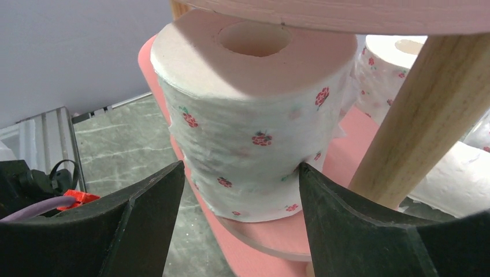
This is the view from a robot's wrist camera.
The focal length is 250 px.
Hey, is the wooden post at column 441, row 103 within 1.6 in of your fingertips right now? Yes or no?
no
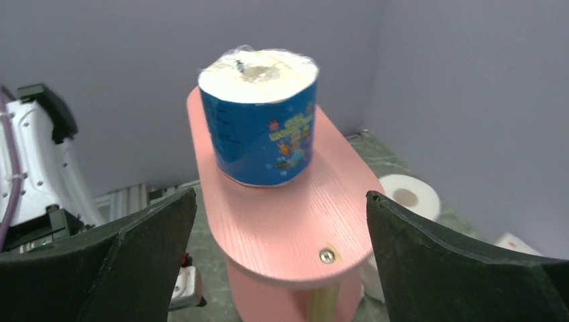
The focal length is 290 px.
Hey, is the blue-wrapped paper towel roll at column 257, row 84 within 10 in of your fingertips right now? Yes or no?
yes
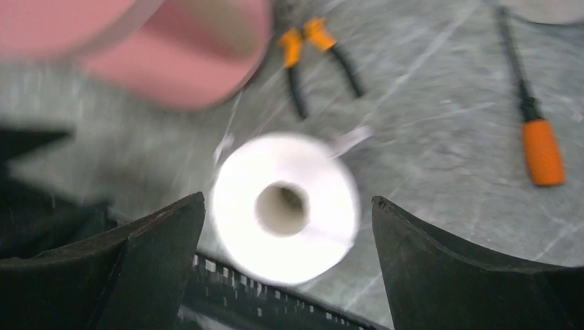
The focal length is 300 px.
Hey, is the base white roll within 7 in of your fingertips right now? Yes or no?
yes
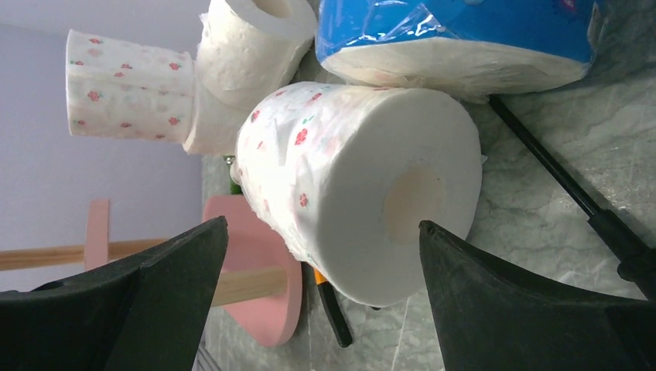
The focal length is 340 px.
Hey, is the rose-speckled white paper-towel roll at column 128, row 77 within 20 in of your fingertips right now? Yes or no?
yes
